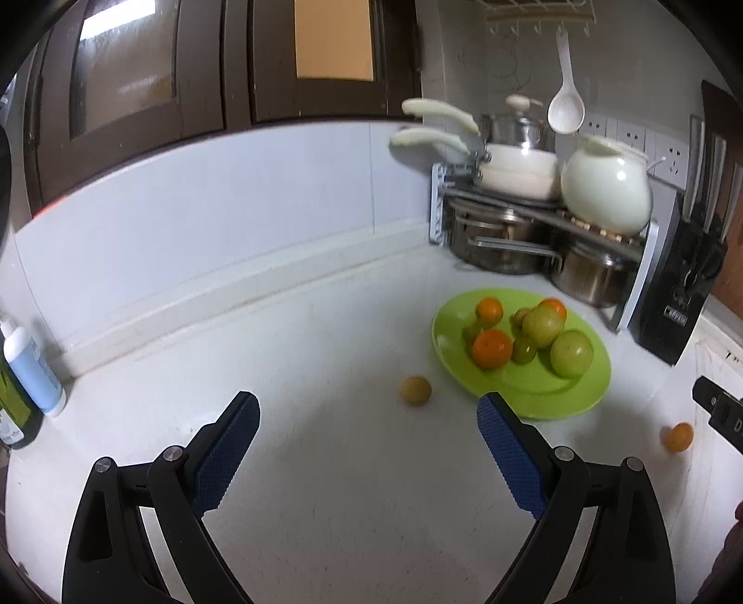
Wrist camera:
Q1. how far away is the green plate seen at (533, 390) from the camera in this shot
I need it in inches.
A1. 9 in

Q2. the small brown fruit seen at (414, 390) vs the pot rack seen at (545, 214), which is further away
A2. the pot rack

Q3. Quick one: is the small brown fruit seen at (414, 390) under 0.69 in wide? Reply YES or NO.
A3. NO

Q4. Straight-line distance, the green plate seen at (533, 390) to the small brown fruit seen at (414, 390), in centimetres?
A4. 12 cm

